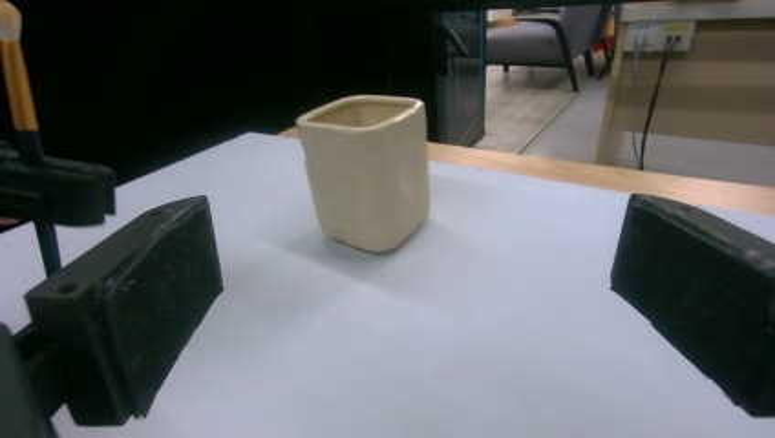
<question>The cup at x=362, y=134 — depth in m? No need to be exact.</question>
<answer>roughly 0.27 metres</answer>
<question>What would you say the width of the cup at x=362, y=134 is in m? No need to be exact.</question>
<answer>roughly 0.10 metres</answer>
